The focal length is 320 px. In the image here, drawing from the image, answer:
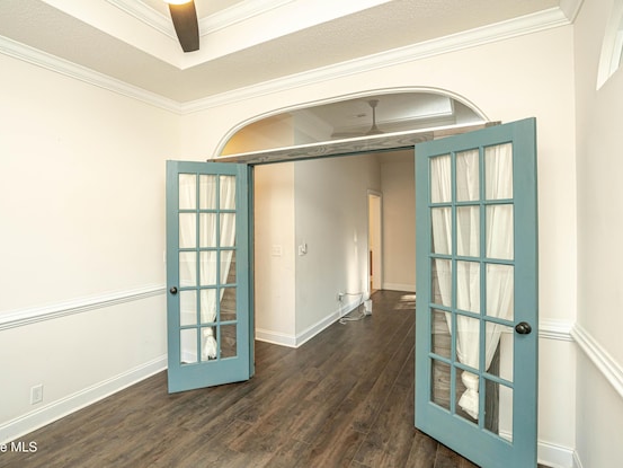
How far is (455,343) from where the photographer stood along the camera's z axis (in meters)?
2.16

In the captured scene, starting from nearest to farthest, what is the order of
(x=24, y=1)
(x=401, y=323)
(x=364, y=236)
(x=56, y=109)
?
1. (x=24, y=1)
2. (x=56, y=109)
3. (x=401, y=323)
4. (x=364, y=236)

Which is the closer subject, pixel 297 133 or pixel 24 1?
pixel 24 1

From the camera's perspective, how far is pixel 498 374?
2.02m

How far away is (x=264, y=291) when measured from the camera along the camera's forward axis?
423cm

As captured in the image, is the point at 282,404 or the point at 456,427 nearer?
the point at 456,427

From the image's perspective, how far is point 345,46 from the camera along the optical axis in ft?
7.83

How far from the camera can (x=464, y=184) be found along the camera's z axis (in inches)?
82.4

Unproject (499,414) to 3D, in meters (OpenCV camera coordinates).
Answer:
(1.17, 1.12, 2.04)

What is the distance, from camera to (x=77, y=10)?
6.51ft

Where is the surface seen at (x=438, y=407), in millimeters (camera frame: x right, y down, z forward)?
(876, 1200, 2254)

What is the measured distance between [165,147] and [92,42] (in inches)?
45.7

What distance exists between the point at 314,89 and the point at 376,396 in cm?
274

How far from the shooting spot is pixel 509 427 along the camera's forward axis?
6.78ft

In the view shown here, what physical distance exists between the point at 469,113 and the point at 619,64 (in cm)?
82

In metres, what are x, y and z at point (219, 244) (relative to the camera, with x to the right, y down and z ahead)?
(-0.89, 0.10, 3.03)

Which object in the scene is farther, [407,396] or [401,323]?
[401,323]

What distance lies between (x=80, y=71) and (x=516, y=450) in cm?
407

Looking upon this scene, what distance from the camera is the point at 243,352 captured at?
308 cm

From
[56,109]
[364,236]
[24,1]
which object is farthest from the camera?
[364,236]

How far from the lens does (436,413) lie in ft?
7.42

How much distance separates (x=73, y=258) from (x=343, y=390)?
102 inches

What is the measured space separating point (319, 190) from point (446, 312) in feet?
9.28
